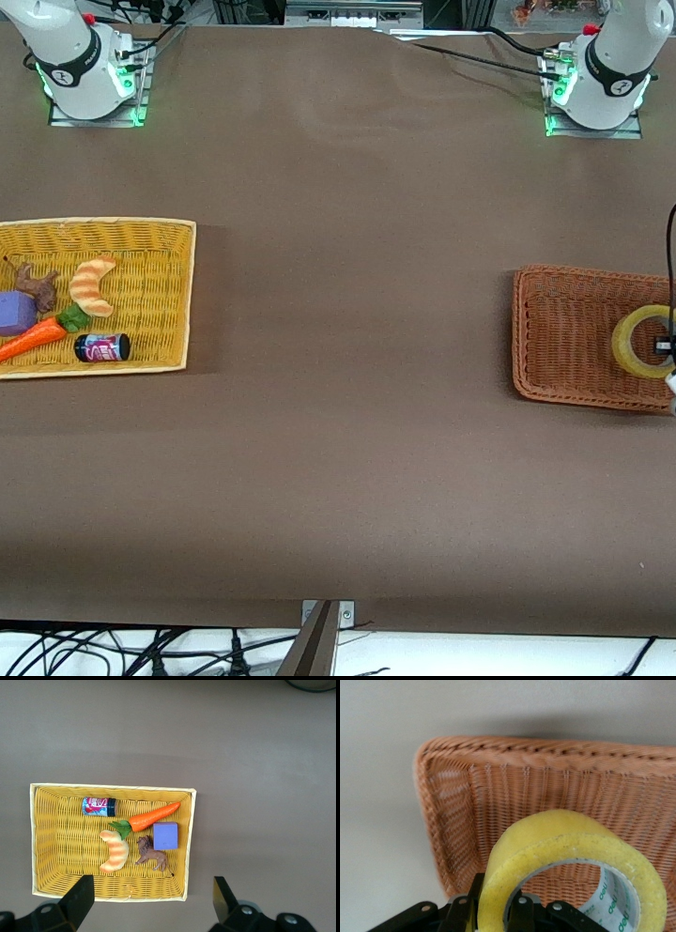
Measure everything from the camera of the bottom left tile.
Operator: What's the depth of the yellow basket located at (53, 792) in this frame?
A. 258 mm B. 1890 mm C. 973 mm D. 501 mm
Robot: D
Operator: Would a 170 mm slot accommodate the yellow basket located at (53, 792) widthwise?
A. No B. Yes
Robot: A
